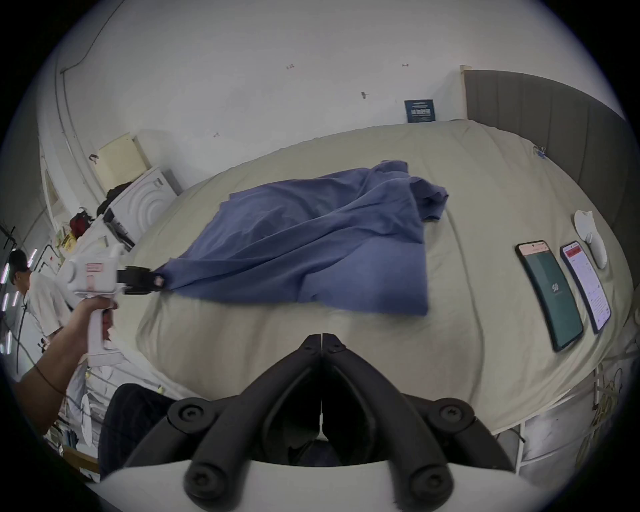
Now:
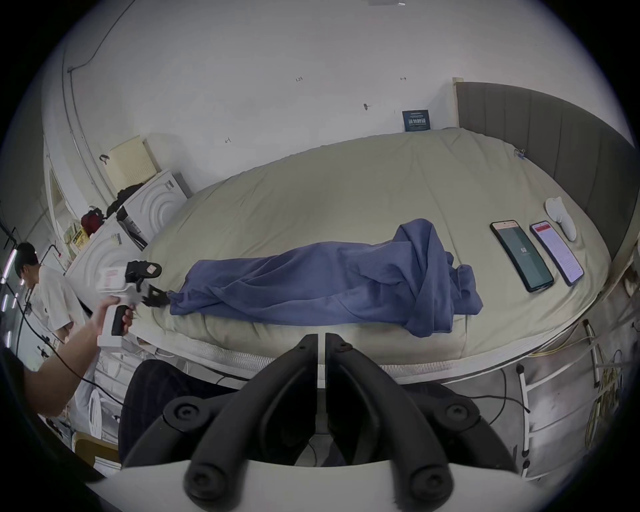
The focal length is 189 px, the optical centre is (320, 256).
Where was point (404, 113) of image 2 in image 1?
[406, 103]
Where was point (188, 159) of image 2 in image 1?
[178, 155]
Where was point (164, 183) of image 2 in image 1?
[153, 181]
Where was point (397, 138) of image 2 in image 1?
[398, 130]
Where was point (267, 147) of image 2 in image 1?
[257, 140]
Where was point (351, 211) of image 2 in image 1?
hidden
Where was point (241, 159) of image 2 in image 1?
[231, 154]
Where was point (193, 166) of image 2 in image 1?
[182, 163]
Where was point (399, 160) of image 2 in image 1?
[399, 154]
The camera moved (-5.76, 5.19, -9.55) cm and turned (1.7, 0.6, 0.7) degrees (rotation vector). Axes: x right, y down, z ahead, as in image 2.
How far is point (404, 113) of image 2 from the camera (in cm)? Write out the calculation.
Same point in image 1: (406, 103)
Lens distortion: too large to triangulate
Depth by eye ≈ 87.5 cm
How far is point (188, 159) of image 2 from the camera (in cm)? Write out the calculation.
Same point in image 1: (178, 155)
Lens distortion: too large to triangulate
Depth by eye ≈ 122.1 cm
